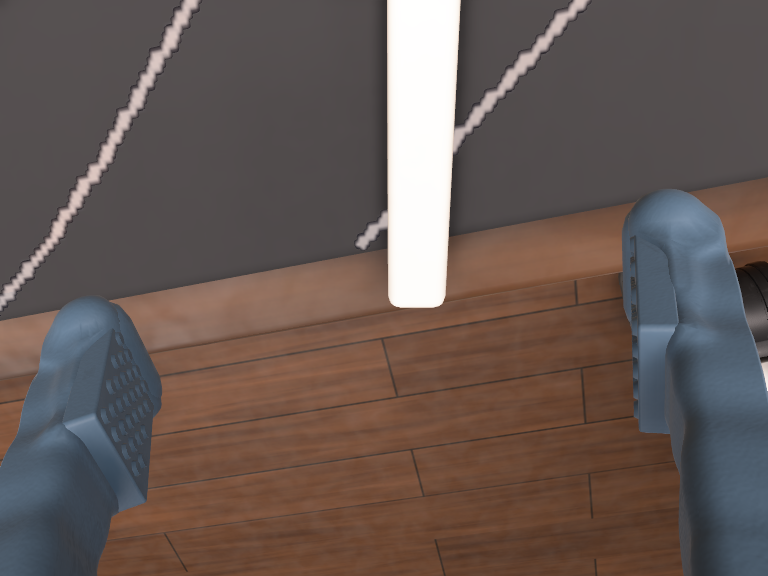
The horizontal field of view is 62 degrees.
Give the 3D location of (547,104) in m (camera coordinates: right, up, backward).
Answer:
(0.070, 0.078, -0.272)

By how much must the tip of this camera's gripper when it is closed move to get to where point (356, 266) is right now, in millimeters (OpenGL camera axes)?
(-12, 14, -201)

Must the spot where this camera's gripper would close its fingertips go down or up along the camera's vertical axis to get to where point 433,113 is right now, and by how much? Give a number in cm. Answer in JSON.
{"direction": "up", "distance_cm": 7.4}

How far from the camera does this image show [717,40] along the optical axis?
0.26 metres

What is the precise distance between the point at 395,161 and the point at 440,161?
0.02m

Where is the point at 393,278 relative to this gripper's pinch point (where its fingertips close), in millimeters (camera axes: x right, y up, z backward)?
(7, 7, -164)

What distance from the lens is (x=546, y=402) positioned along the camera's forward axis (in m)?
1.30

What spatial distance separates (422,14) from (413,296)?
0.12 metres

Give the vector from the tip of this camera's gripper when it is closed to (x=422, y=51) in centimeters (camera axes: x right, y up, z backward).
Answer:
(1.7, 9.4, -11.1)

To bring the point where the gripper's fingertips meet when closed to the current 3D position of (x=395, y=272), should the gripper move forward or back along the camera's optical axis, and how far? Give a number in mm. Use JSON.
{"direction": "forward", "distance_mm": 162}

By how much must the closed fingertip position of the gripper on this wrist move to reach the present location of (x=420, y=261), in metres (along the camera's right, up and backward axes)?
(0.019, 0.015, -0.158)

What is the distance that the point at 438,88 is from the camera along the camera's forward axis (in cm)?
25.3

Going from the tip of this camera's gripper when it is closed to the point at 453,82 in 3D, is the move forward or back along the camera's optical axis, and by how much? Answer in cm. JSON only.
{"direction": "forward", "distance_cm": 11.9}

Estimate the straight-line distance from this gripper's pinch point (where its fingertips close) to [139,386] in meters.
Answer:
0.05

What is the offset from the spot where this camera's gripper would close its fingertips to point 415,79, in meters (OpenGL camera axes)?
(0.015, 0.085, -0.116)

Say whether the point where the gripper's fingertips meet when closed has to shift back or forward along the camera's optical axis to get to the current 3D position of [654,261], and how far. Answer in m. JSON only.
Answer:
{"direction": "back", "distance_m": 0.029}

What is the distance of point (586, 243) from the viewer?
0.33 m

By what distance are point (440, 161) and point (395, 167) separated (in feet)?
0.06

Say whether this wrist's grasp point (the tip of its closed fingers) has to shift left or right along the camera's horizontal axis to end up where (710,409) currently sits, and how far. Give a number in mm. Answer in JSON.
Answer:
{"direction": "right", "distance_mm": 43}

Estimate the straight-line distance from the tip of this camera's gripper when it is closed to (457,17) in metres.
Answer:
0.15
